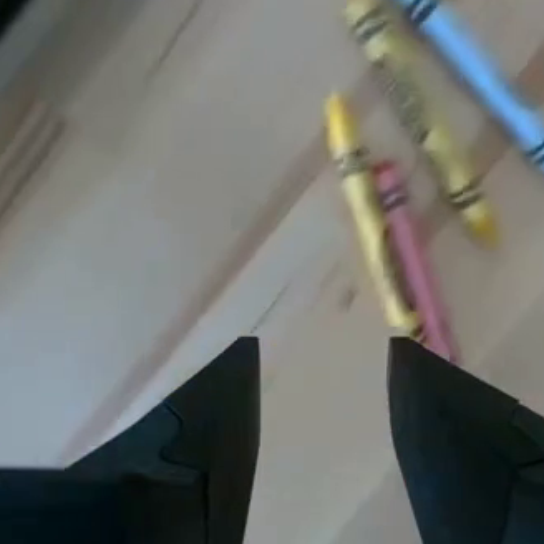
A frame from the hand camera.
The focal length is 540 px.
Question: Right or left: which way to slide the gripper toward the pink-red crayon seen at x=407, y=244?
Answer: right

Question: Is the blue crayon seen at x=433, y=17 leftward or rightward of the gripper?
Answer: right

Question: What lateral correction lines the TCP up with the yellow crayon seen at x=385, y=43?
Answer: 2.2 cm right

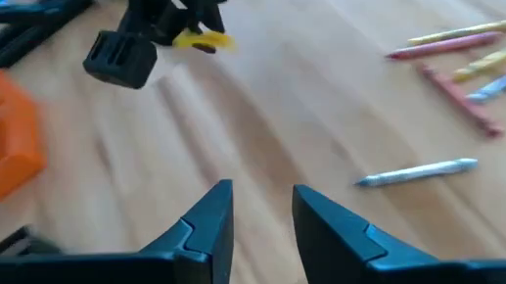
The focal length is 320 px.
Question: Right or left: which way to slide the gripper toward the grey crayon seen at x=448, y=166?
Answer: right

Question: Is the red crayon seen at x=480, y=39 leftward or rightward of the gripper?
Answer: right

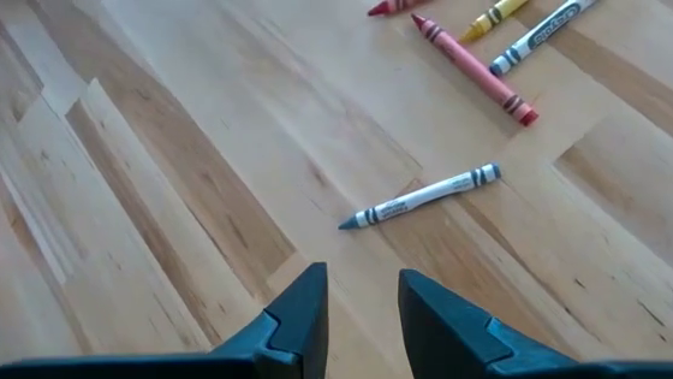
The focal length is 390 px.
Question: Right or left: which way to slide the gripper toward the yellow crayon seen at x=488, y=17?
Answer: right

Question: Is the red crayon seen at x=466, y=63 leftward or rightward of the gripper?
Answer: right

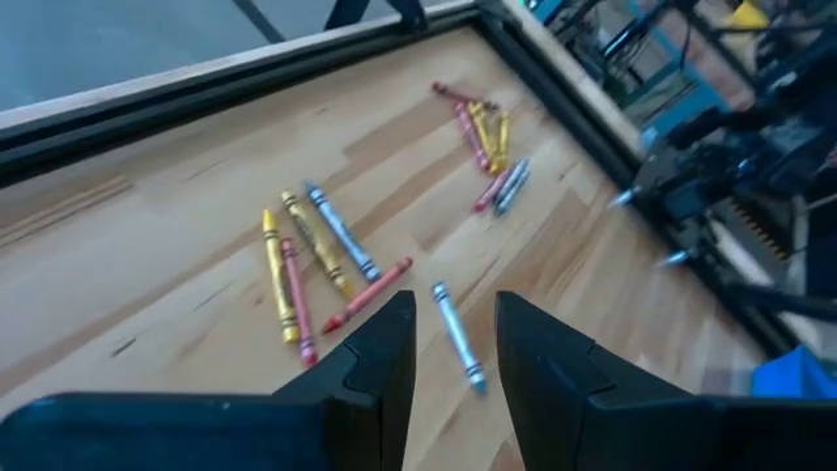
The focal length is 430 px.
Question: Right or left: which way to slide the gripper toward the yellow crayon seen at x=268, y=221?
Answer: left

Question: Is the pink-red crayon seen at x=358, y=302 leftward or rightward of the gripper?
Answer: left

